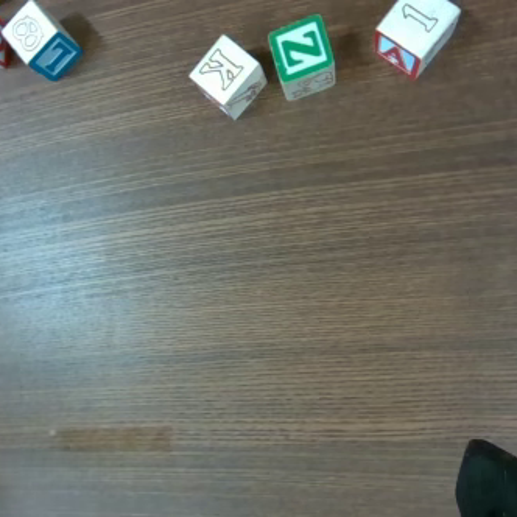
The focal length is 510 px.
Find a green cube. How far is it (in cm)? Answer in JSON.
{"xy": [301, 41], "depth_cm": 27.0}
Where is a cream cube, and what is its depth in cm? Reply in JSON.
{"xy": [228, 72], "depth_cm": 28.0}
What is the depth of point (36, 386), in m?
0.347
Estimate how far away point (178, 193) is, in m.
0.319
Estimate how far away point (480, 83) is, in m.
0.275
